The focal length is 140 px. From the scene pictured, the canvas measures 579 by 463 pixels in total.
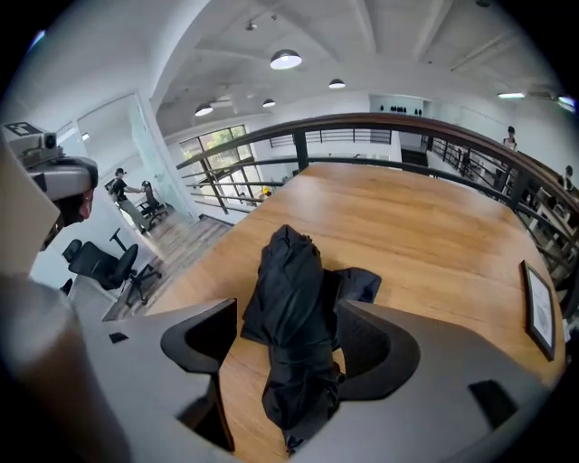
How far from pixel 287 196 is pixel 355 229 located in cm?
24.1

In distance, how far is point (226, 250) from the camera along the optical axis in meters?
0.300

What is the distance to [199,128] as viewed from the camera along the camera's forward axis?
3603 millimetres

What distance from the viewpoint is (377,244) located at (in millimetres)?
233

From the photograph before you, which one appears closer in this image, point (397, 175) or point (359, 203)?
point (359, 203)

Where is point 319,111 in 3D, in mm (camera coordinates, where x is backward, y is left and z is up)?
(-4770, -1323, 5205)

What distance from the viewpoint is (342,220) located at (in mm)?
302

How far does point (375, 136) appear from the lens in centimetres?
456.5

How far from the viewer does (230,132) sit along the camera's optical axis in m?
5.137

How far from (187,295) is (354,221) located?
1.274ft

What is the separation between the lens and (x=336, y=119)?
53.7 centimetres

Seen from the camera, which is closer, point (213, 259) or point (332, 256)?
point (332, 256)

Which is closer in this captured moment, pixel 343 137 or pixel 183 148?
pixel 183 148

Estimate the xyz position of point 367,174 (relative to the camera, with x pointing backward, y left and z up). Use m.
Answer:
(-0.457, -0.298, 0.217)

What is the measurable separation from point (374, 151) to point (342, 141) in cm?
146.4

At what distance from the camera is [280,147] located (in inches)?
265.48

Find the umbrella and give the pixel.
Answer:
(289, 261)

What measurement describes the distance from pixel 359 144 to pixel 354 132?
1.846 feet
